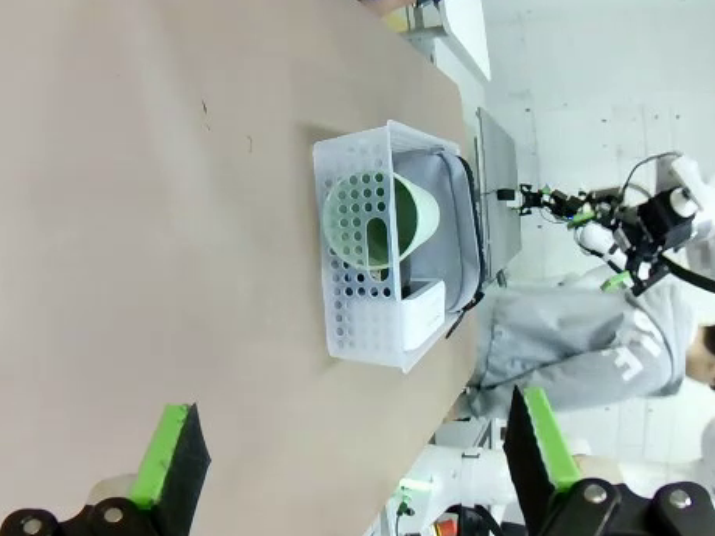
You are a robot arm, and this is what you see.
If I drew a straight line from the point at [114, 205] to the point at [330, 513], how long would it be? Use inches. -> About 14 in.
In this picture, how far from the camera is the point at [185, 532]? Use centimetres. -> About 11 cm.
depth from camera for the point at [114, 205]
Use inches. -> About 11 in.
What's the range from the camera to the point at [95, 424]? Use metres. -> About 0.25 m.
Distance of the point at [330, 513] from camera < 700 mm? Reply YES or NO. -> YES.
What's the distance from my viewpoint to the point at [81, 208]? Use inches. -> About 10 in.
